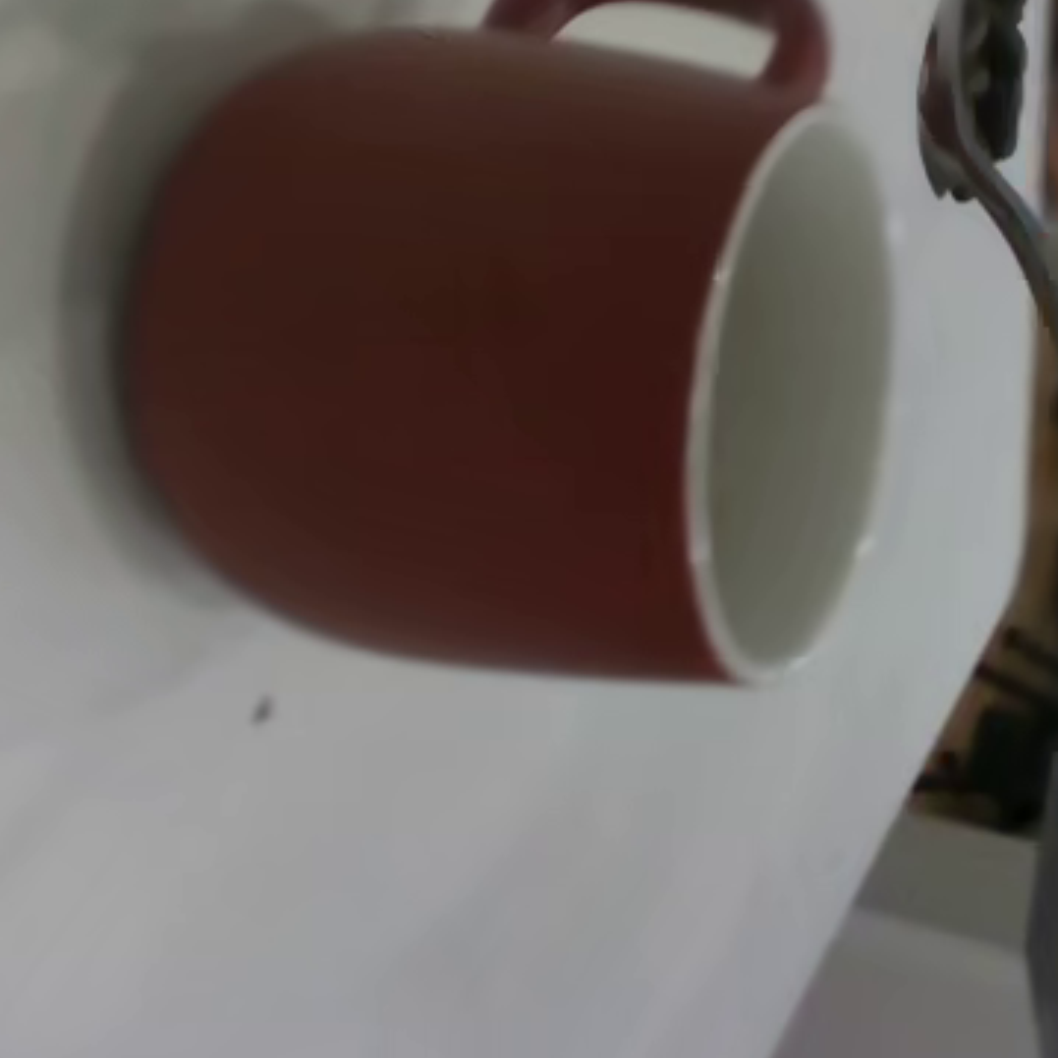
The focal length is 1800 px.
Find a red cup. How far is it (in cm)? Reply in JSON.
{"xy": [508, 325], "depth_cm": 21.8}
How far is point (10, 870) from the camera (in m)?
0.253
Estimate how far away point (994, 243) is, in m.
0.699
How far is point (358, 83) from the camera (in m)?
0.244
